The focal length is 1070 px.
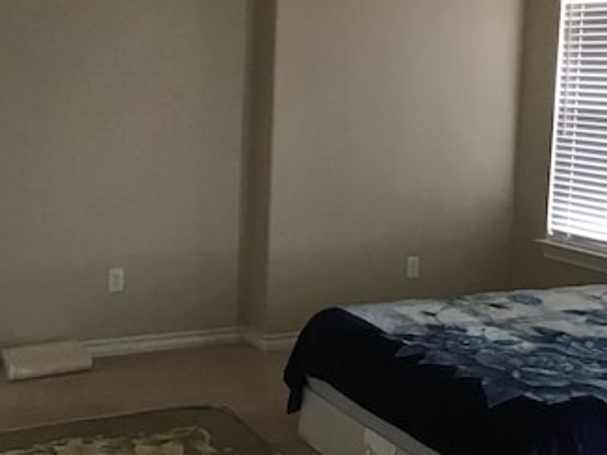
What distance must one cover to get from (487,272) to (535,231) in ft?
1.25

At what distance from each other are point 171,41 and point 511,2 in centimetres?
200

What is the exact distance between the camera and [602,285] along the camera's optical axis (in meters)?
5.13

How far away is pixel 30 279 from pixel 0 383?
56 centimetres

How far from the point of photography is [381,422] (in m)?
3.73

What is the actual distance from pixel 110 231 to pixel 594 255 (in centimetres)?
252

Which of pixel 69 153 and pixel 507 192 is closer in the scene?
pixel 69 153

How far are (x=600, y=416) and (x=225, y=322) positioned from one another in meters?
2.90

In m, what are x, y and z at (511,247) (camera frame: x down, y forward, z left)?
(0.12, 6.31, -1.23)

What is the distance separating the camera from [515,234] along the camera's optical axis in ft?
20.6

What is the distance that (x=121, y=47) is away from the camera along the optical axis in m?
5.24

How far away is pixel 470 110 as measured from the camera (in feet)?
19.8

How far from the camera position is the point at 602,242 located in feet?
18.5

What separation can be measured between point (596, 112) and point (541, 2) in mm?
765

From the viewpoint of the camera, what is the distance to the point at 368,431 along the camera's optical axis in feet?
12.4

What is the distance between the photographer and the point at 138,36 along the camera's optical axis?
208 inches

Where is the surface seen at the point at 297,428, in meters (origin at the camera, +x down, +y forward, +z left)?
(0.81, 4.37, 0.02)

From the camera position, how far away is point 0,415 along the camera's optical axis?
4.50m

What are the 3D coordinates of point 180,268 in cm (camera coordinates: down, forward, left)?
(21, 559, 63)
